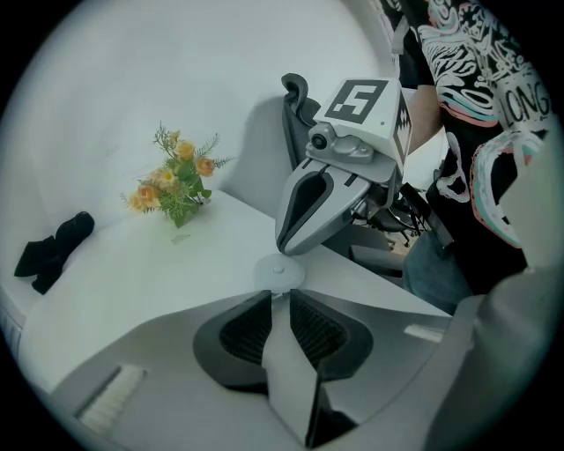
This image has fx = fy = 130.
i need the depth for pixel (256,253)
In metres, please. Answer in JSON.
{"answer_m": 0.168}
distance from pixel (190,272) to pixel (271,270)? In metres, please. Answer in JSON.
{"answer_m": 0.098}
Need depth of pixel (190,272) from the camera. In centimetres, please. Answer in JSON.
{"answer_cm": 13.4}
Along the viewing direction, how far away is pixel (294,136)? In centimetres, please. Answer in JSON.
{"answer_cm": 29.9}
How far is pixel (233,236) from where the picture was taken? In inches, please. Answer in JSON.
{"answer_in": 7.8}
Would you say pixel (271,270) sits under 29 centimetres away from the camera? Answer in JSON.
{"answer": true}
